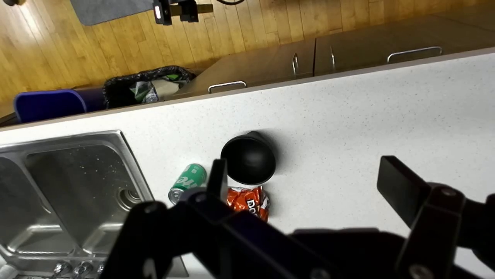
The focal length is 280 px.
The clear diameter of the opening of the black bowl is 10.9 centimetres.
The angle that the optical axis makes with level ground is 59 deg.
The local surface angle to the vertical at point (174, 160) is 90 deg.
